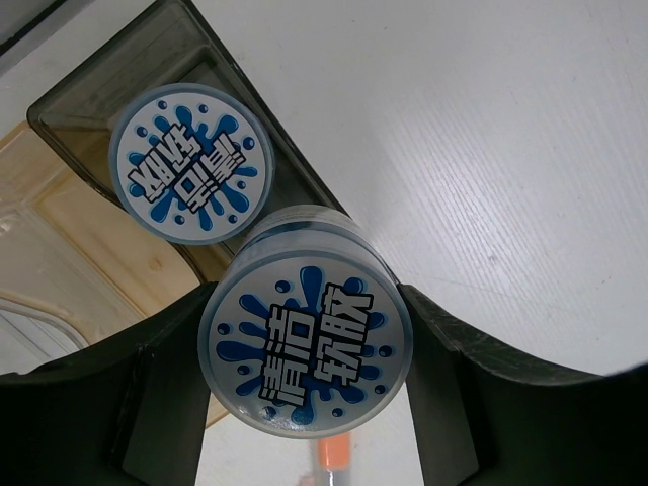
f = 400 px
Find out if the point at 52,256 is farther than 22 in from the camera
No

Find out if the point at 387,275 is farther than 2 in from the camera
Yes

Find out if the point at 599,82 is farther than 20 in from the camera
No

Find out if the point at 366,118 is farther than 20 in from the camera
No

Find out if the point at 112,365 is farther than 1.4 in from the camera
Yes

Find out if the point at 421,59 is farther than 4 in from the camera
Yes

